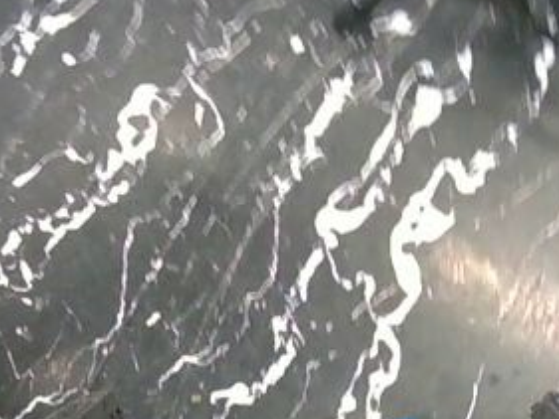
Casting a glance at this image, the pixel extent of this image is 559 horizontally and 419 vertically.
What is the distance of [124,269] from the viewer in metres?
0.43

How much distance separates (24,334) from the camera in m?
0.44

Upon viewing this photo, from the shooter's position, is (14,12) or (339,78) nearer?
(339,78)

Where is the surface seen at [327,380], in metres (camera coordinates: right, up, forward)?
(0.024, -0.085, 0.382)

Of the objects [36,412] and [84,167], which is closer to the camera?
[36,412]

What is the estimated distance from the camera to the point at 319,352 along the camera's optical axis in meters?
0.39

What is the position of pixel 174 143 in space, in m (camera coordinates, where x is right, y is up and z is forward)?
(-0.057, 0.035, 0.440)

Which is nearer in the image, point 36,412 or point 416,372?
point 416,372

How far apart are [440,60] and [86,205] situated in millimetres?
208

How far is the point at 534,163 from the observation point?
15.01 inches

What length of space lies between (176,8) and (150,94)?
0.169 feet

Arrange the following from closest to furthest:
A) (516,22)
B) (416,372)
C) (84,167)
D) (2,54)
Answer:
(416,372) → (516,22) → (84,167) → (2,54)

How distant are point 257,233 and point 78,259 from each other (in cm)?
10.4

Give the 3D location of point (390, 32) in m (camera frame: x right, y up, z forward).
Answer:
(0.059, 0.092, 0.421)

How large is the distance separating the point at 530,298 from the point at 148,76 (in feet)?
0.80

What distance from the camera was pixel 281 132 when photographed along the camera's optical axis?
42.4cm

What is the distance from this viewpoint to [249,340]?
399 millimetres

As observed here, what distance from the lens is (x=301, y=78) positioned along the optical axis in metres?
0.43

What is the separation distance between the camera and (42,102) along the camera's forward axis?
47.1 cm

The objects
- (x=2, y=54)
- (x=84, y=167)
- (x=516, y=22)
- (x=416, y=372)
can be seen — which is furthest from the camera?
(x=2, y=54)

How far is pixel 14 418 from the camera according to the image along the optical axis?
425 millimetres

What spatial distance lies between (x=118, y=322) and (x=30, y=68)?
164mm

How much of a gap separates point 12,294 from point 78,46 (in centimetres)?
14.8
